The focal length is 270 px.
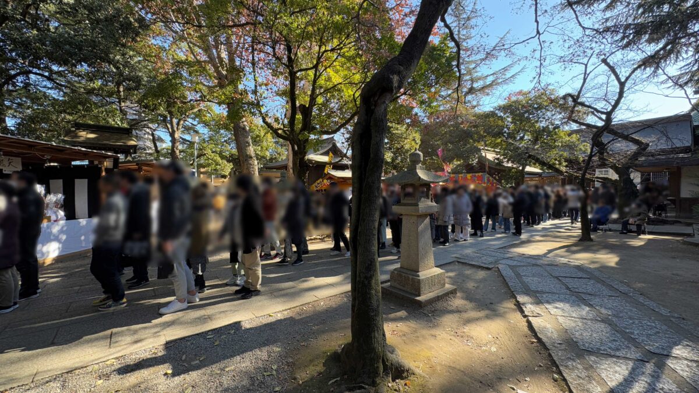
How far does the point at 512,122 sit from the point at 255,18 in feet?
21.9

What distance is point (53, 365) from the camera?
3350mm

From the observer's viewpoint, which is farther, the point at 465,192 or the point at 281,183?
the point at 465,192

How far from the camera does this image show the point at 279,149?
88.3ft

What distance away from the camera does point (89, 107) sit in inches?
450

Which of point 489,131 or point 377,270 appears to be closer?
point 377,270

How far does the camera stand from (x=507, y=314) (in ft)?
16.5

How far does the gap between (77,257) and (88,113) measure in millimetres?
7668

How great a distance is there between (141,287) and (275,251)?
11.8ft

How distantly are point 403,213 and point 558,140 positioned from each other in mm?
3421

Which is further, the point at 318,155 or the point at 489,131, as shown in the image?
the point at 318,155

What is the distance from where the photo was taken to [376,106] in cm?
300

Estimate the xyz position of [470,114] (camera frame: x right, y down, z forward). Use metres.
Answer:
(7.28, -4.92, 16.09)

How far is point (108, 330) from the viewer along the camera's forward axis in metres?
4.13

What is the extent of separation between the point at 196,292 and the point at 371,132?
4539 mm

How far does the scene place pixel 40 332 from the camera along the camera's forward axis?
13.1 feet

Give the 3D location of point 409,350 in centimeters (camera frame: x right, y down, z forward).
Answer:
(87, 224, 389)

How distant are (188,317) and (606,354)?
630cm

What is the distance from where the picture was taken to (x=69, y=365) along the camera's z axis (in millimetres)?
3342

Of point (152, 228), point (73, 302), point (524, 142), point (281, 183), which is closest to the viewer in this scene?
point (152, 228)

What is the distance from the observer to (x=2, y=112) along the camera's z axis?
10352mm

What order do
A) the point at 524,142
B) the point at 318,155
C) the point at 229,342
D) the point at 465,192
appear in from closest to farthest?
the point at 465,192 → the point at 524,142 → the point at 229,342 → the point at 318,155

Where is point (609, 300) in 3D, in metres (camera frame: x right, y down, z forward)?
(5.06, 2.02, 5.22)
